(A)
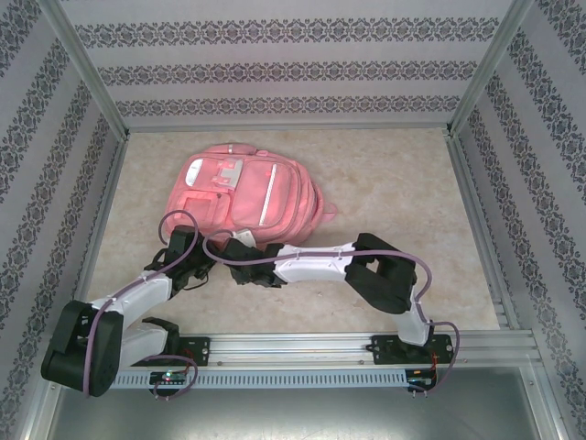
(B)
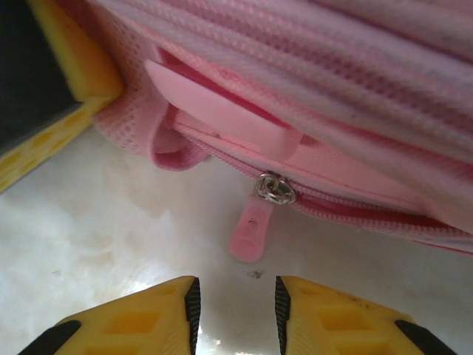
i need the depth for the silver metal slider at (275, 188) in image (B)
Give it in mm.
96
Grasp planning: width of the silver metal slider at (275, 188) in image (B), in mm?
14
